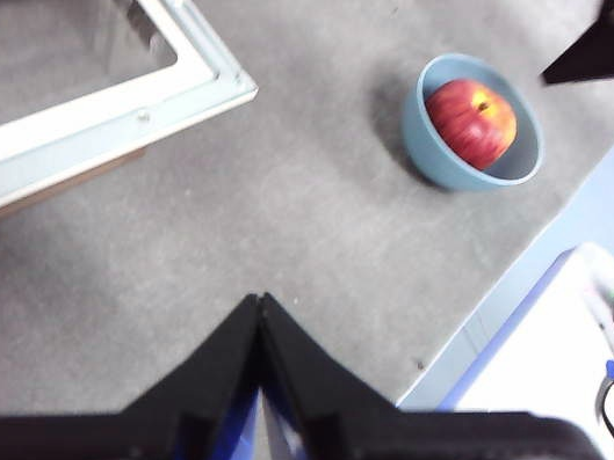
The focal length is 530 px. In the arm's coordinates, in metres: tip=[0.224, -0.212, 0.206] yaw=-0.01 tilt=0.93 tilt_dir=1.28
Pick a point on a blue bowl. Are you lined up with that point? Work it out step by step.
Blue bowl: at (424, 140)
Where the gripper would land if it went straight down: (132, 433)
Gap right in the picture: about 0.194 m
Gap up in the picture: about 0.215 m
Picture right, in the arm's axes = (cos(yaw), sin(yaw)) = (cos(-0.01), sin(-0.01)) = (1.000, -0.010)
Picture up, in the arm's axes = (-sin(yaw), cos(yaw)) = (0.010, 1.000)
Move = gap right * picture right + gap up * picture up = 0.194 * (1.000, -0.010) + 0.215 * (0.010, 1.000) = (0.196, 0.213) m
Target = tip + move = (0.224, -0.212) + (0.196, 0.213) = (0.420, 0.001) m
Length of the move = sqrt(0.196^2 + 0.213^2) = 0.289 m
Lined up (within 0.02 m)? 0.289 >= 0.02, so no
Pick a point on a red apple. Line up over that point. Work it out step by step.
Red apple: at (470, 119)
Where the gripper would land if it went straight down: (132, 433)
Gap right in the picture: about 0.226 m
Gap up in the picture: about 0.230 m
Picture right, in the arm's axes = (cos(yaw), sin(yaw)) = (cos(-0.01), sin(-0.01)) = (1.000, -0.010)
Picture up, in the arm's axes = (-sin(yaw), cos(yaw)) = (0.010, 1.000)
Move = gap right * picture right + gap up * picture up = 0.226 * (1.000, -0.010) + 0.230 * (0.010, 1.000) = (0.228, 0.228) m
Target = tip + move = (0.224, -0.212) + (0.228, 0.228) = (0.452, 0.016) m
Length of the move = sqrt(0.228^2 + 0.228^2) = 0.322 m
Already lined up (within 0.02 m)? 0.322 >= 0.02, so no
